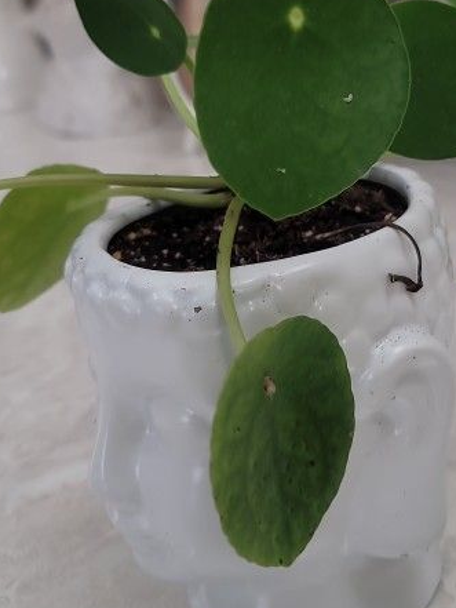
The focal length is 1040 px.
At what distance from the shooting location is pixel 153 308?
0.31m

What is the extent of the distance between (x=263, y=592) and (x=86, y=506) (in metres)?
0.14

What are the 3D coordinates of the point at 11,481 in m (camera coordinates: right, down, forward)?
(-0.10, 0.08, 0.52)

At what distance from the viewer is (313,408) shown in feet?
0.94

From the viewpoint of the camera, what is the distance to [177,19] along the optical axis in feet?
1.08

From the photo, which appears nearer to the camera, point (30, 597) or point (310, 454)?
point (310, 454)

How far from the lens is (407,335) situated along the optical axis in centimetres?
33

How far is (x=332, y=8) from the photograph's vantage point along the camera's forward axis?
0.89 feet

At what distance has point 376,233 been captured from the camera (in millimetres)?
322

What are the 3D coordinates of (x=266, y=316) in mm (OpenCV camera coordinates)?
(12, 3, 311)

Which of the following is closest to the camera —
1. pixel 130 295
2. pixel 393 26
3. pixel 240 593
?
pixel 393 26

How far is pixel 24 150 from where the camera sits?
1.04 m

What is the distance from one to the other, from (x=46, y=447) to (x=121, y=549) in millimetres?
106

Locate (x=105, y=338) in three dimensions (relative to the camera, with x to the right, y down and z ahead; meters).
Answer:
(-0.04, 0.01, 0.33)

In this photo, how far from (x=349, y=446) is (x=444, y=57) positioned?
13 cm

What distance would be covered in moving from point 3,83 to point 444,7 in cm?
97

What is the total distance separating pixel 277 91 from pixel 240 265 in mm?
65

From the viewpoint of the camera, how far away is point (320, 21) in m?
0.27

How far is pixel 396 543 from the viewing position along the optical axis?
35cm

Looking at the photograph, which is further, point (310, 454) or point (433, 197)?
point (433, 197)

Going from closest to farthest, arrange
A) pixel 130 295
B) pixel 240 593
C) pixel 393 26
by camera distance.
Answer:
pixel 393 26
pixel 130 295
pixel 240 593

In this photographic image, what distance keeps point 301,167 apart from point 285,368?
54 millimetres

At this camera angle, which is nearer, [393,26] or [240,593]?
[393,26]
